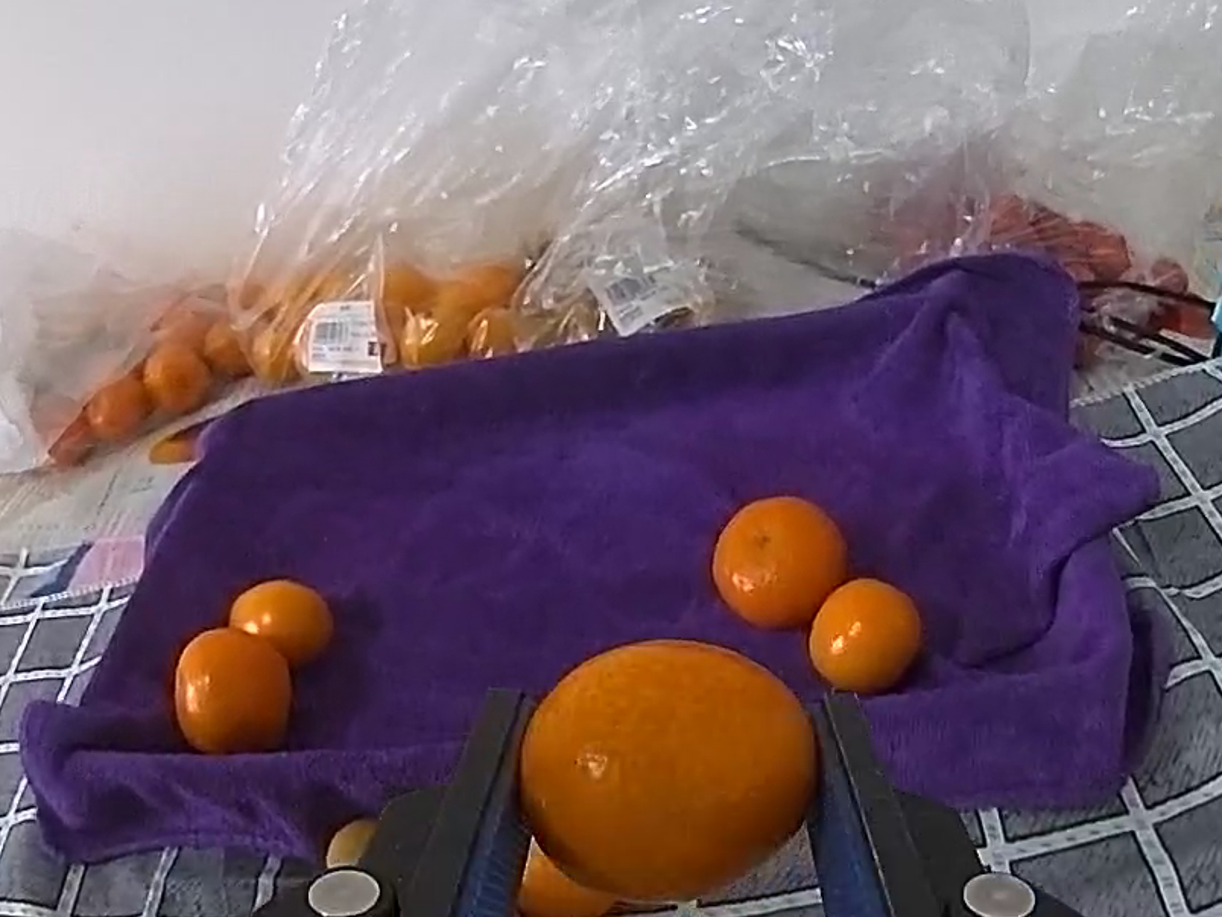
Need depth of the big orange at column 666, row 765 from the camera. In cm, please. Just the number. 9.7
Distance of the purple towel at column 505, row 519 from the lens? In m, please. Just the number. 0.362
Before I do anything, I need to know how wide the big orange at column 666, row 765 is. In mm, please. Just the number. 34
